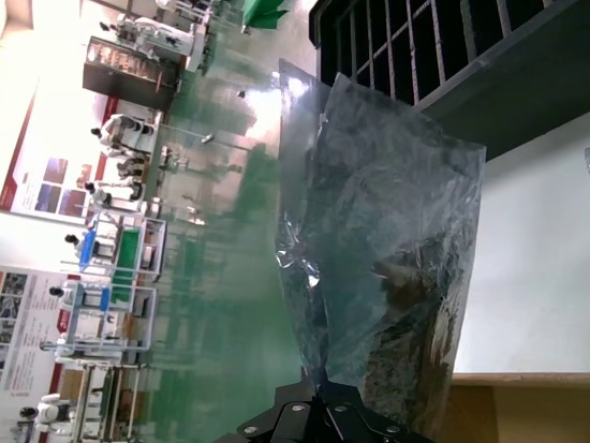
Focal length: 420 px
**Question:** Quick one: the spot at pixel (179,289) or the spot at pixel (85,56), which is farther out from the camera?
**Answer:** spot at pixel (85,56)

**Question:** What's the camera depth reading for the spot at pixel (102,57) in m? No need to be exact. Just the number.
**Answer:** 6.9

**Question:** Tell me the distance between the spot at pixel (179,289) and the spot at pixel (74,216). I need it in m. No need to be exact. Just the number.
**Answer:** 2.9

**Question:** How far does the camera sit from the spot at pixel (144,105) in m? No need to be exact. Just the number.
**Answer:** 7.5

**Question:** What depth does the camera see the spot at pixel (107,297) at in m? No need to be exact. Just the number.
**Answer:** 6.1

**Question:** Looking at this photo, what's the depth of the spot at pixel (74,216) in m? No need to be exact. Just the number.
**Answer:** 7.0

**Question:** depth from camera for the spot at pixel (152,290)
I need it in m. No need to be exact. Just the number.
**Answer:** 6.4

